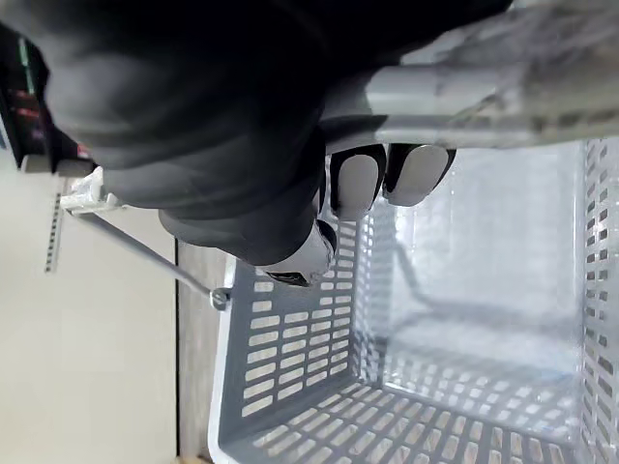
**Estimate how far from the lens the point at <172, 165> is.**
54 millimeters

**The grey bar at <455, 102> is how far from the camera?**
65 millimeters

**How far does the point at <355, 204> lie from the point of view of this shot?**
108 millimeters

